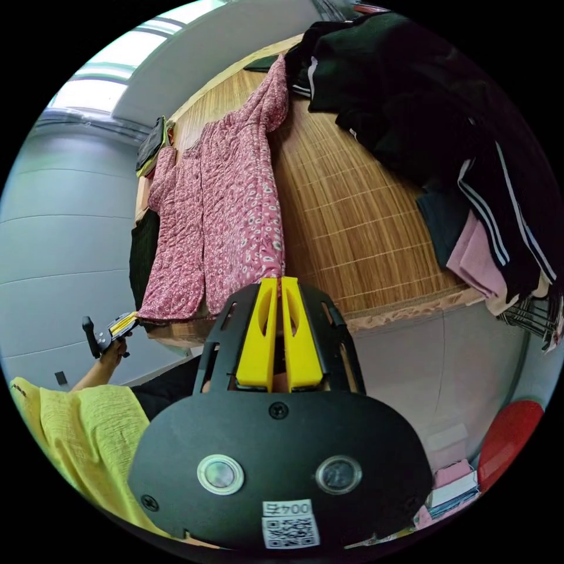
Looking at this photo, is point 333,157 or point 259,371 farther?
point 333,157

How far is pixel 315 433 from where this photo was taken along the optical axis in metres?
0.039

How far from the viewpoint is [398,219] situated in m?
0.265

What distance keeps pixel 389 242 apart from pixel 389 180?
0.453ft

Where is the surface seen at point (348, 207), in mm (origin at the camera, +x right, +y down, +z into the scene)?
(136, -168, 300)

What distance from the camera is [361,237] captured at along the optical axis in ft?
0.980

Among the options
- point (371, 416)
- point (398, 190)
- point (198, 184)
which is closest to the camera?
point (371, 416)

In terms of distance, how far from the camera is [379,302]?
0.299 m

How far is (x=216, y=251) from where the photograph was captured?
1.334ft

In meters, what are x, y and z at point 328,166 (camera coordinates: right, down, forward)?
(0.102, -0.277, 0.303)

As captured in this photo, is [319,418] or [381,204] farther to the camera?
[381,204]

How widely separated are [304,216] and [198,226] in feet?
1.010

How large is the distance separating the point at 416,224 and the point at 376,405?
359mm

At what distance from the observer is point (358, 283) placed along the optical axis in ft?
1.021

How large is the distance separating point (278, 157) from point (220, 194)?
0.183m

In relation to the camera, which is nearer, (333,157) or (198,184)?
(333,157)

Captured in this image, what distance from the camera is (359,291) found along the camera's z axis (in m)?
0.312

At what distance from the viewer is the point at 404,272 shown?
273mm

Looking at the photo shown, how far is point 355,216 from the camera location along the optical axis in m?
0.297

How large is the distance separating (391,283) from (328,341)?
29.0 centimetres

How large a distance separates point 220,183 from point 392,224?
1.449 ft

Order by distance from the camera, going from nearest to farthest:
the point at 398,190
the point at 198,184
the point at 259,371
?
the point at 259,371, the point at 398,190, the point at 198,184

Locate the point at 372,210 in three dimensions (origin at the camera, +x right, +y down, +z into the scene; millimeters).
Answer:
(181, -160, 283)
